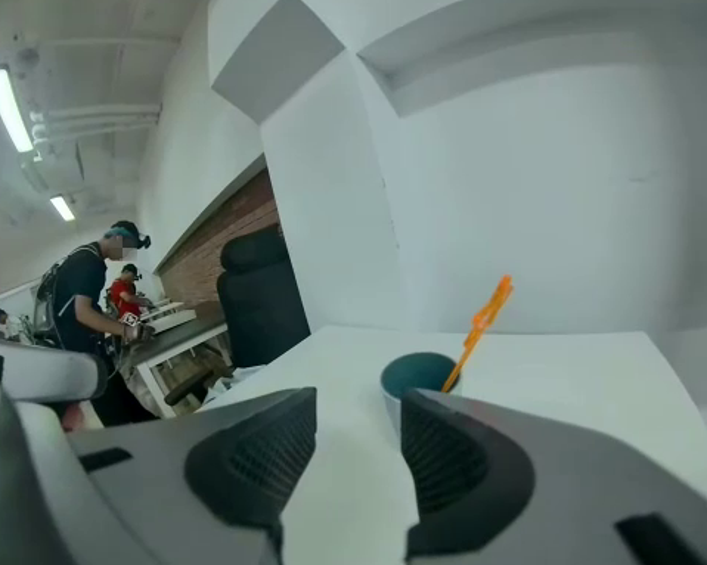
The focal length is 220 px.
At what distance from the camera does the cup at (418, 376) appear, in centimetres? I'd say 22.4 centimetres.
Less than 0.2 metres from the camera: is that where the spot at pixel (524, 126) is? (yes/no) no
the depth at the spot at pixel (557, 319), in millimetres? I'd say 467 millimetres.
